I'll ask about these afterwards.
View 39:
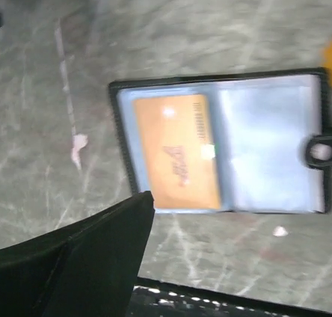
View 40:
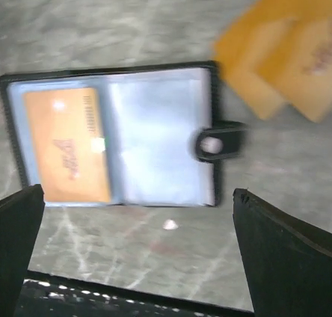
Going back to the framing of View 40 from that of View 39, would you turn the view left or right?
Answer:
right
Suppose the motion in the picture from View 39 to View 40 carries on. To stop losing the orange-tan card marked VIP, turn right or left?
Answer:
left
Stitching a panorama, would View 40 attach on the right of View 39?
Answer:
yes
